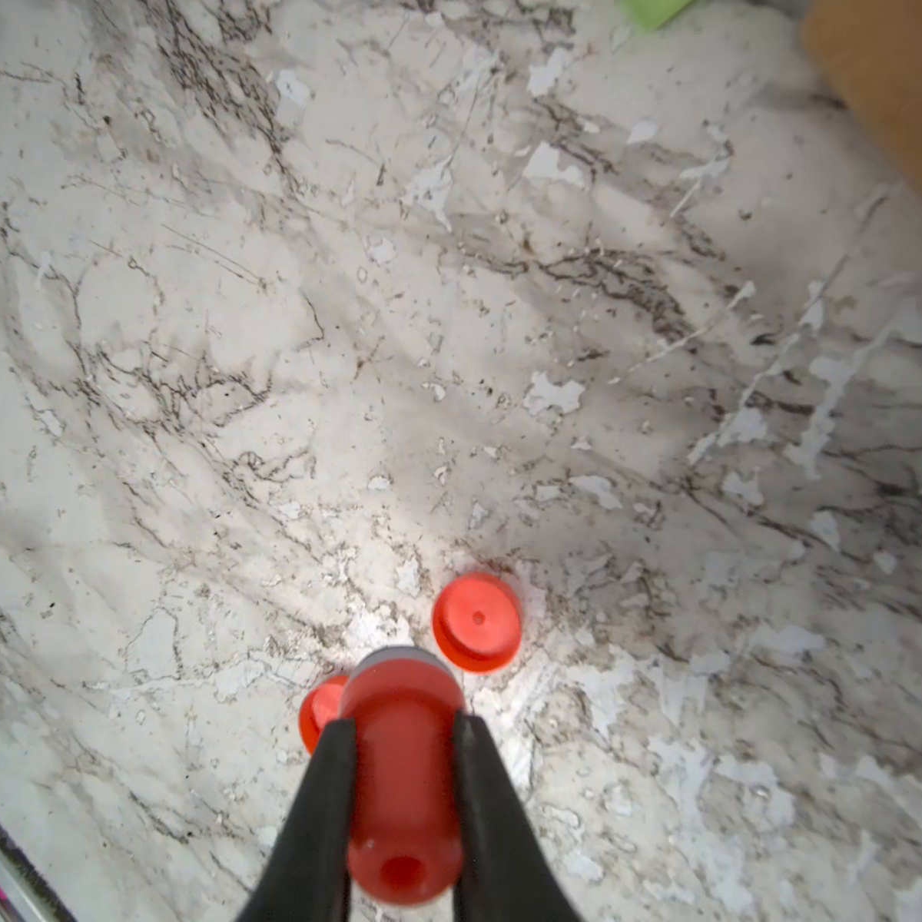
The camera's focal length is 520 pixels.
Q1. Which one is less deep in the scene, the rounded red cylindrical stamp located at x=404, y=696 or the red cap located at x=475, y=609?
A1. the rounded red cylindrical stamp

